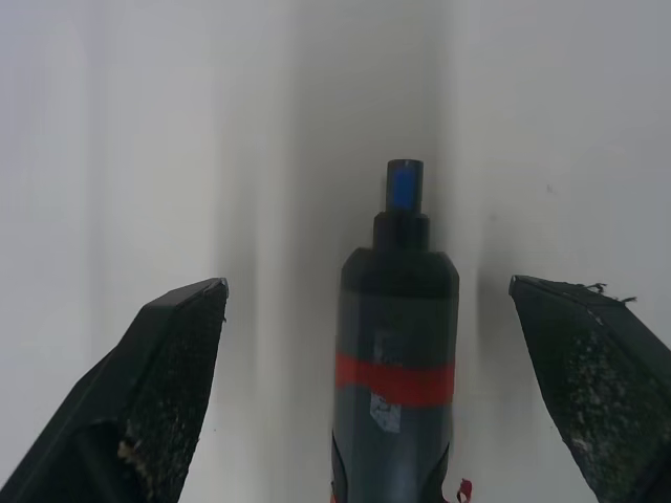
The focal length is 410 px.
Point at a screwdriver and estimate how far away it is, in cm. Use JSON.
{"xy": [398, 356], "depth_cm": 9.7}
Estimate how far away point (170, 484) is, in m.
0.068
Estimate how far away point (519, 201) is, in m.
0.118
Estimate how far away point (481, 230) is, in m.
0.120
